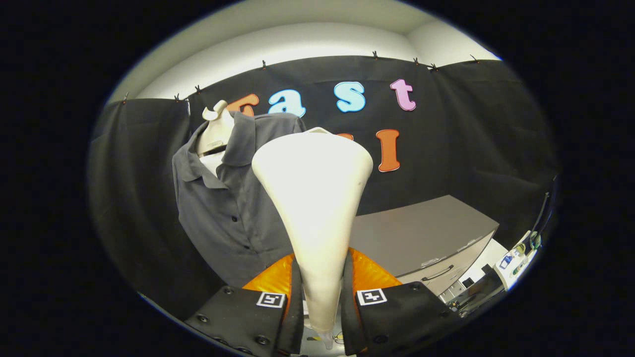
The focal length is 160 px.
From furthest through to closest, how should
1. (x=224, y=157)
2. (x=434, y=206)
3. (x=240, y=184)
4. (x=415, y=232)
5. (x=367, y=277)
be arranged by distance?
1. (x=434, y=206)
2. (x=415, y=232)
3. (x=240, y=184)
4. (x=224, y=157)
5. (x=367, y=277)

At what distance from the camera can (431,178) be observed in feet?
3.718

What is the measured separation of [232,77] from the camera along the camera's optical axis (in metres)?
0.860

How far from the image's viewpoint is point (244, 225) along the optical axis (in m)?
0.385

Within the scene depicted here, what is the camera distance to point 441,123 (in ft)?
3.159

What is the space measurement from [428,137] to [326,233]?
4.346 feet

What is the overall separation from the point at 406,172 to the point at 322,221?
121.7cm

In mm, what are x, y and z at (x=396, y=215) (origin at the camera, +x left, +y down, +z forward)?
(-285, 133, 563)

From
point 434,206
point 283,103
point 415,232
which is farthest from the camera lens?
point 283,103

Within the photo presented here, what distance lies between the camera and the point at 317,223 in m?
0.111

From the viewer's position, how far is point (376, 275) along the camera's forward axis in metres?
0.087

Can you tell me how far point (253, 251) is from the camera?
1.310 feet

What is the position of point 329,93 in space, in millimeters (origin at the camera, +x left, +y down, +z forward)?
(-50, -709, 936)

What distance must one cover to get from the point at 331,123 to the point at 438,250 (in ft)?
3.239

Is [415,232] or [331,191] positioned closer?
[331,191]

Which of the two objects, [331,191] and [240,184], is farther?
[240,184]

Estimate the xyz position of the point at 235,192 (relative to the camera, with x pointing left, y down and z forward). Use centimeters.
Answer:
(21.5, 2.2, 36.8)

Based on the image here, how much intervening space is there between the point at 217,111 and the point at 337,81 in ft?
3.055

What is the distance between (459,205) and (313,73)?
1252 millimetres

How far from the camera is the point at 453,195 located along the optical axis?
107.7 cm

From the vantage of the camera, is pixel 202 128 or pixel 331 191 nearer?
pixel 331 191

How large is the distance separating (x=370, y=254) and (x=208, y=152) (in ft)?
1.806

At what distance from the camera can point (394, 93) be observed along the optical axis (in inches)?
36.69
